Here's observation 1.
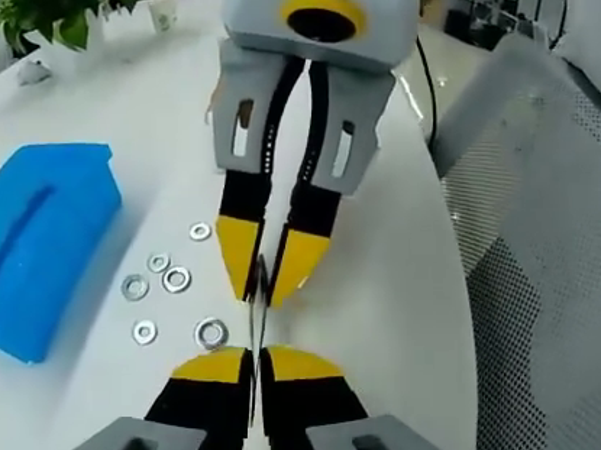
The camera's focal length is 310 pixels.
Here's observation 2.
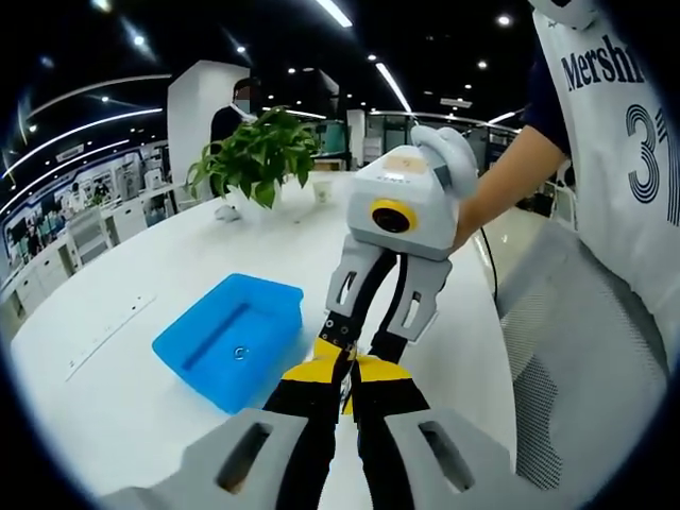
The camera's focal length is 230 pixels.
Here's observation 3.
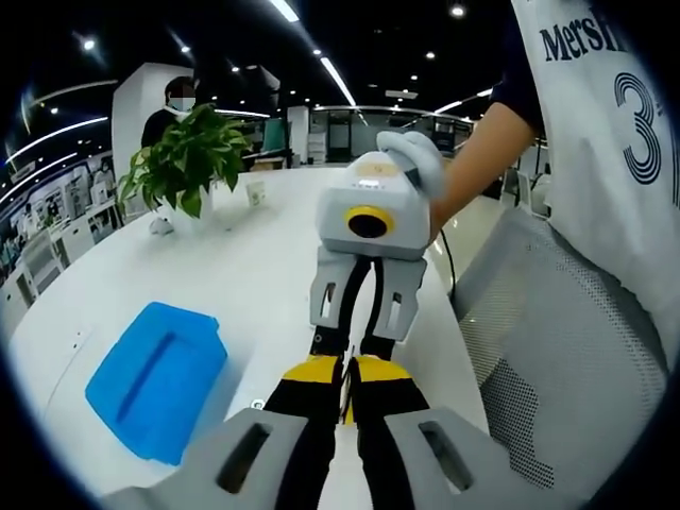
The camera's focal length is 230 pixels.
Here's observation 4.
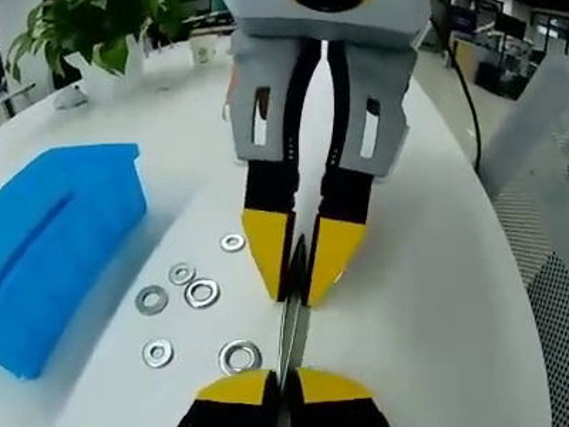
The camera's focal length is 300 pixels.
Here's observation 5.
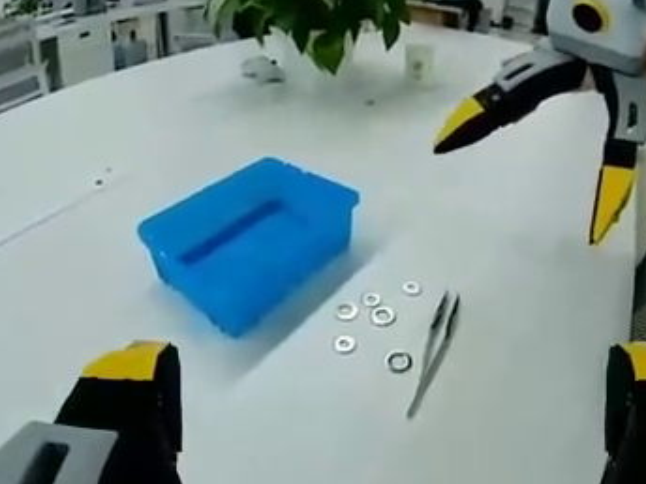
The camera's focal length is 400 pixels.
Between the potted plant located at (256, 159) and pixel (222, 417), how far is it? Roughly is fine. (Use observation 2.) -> around 0.49m
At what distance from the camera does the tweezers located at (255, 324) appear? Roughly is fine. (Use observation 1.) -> around 0.17m
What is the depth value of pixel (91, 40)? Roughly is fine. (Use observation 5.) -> around 2.02m
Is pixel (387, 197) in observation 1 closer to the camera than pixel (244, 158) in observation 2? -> yes
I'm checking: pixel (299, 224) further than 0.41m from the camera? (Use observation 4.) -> no
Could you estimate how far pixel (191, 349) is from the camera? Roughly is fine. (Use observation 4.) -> around 0.13m
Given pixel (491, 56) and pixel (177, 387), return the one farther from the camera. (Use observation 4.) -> pixel (491, 56)
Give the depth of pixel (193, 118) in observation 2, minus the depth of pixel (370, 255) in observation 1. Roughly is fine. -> 2.02m
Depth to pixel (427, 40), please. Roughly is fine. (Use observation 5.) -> around 1.26m
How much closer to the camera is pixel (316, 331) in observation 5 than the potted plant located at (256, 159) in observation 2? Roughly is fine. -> 0.16m
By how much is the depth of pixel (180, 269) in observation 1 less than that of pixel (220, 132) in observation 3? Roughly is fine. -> 0.24m
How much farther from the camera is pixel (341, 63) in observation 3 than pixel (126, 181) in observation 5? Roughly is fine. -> 2.64m
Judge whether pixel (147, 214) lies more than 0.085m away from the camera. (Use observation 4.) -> yes
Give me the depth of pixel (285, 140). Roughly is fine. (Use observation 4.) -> around 0.13m
